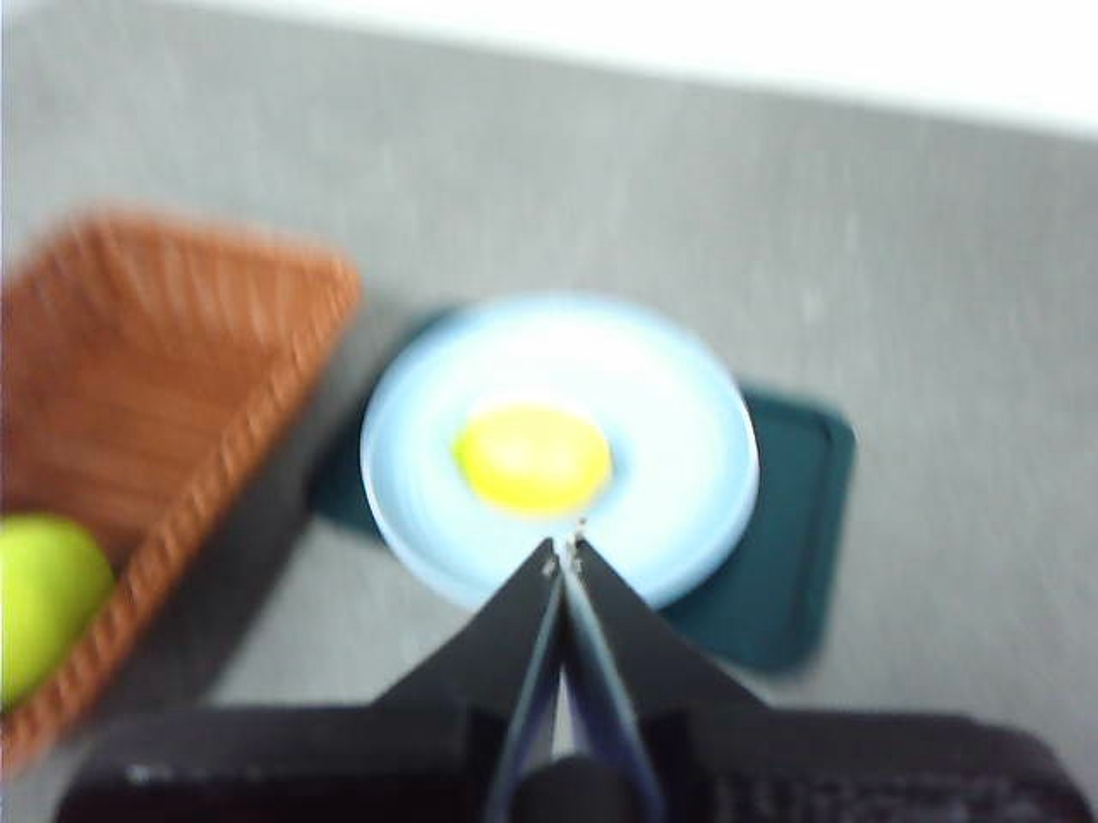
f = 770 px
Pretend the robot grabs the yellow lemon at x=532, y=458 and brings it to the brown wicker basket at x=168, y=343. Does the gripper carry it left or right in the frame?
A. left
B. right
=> A
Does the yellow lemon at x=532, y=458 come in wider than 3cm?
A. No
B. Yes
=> B
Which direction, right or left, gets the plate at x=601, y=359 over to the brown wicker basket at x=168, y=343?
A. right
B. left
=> B
